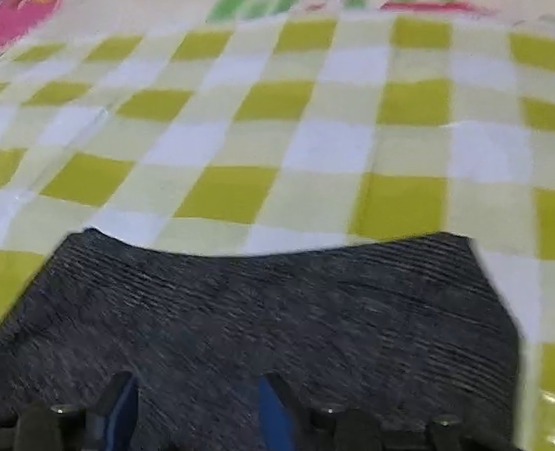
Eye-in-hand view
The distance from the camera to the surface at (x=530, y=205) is 0.285m.
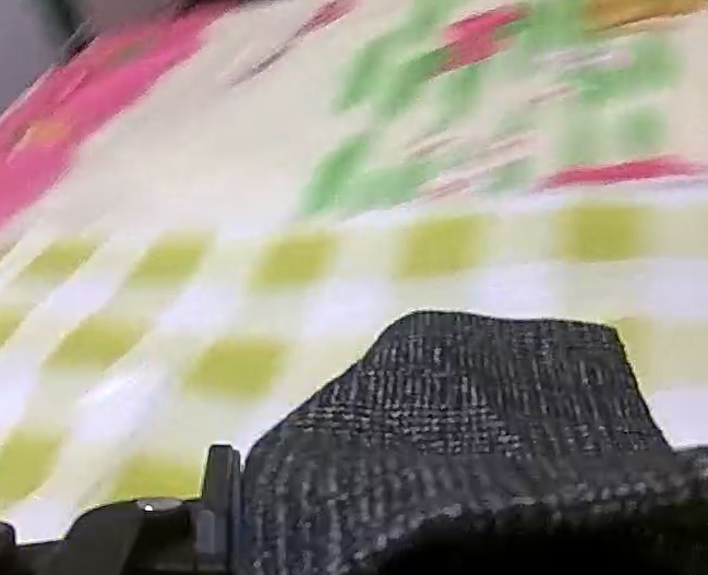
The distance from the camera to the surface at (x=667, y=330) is 0.423m.
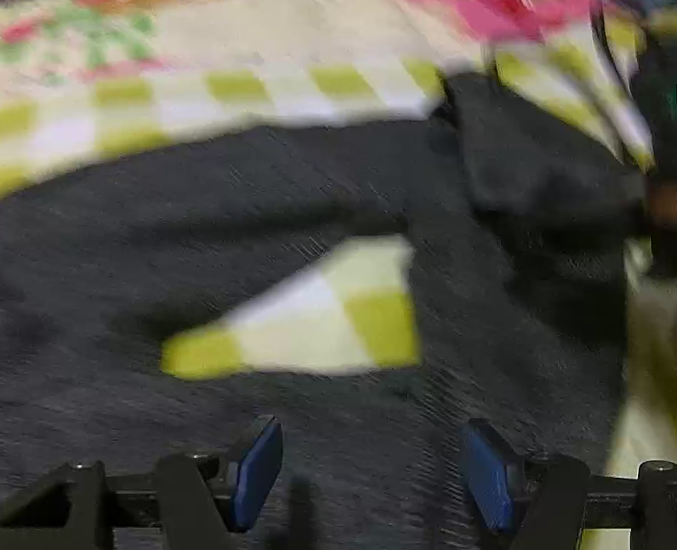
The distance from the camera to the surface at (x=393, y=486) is 0.186m.
